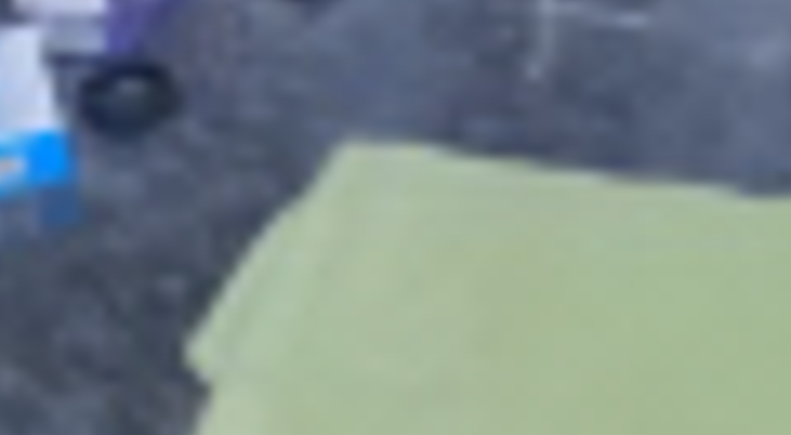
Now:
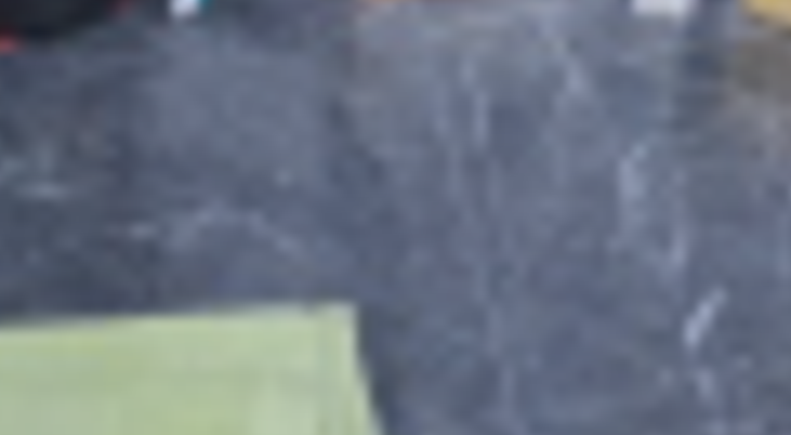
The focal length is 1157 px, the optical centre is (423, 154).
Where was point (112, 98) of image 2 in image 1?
out of view
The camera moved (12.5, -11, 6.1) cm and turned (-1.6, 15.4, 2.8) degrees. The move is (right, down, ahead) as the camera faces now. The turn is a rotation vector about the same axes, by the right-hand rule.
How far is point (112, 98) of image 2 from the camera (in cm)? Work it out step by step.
In image 1: out of view, so can't triangulate
Depth: about 62.9 cm
